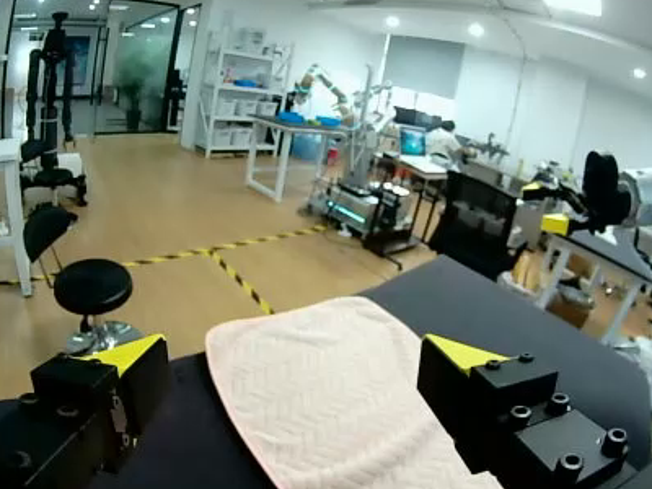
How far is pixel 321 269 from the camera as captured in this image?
7.169 feet

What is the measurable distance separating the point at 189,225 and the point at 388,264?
1426 millimetres

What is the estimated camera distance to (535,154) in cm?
380.1

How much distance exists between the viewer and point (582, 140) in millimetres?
3371

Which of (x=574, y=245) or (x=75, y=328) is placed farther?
(x=574, y=245)

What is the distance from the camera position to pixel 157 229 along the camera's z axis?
2.114 metres

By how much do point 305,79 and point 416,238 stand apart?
1.632 m

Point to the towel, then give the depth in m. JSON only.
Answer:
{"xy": [357, 432], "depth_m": 0.357}

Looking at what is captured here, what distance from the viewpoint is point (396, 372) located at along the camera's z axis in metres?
0.464

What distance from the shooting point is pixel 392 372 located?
461mm

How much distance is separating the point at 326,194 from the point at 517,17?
264.8 centimetres

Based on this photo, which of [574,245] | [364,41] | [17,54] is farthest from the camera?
[364,41]

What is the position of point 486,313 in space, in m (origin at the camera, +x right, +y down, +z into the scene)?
(0.337, 0.149, 0.660)

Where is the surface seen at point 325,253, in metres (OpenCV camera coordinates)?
(-0.005, 0.063, 2.385)

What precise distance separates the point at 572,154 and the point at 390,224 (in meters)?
2.934

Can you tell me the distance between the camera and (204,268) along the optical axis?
1.879 metres

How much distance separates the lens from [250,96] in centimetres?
383.8

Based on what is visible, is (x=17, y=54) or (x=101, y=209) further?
(x=17, y=54)
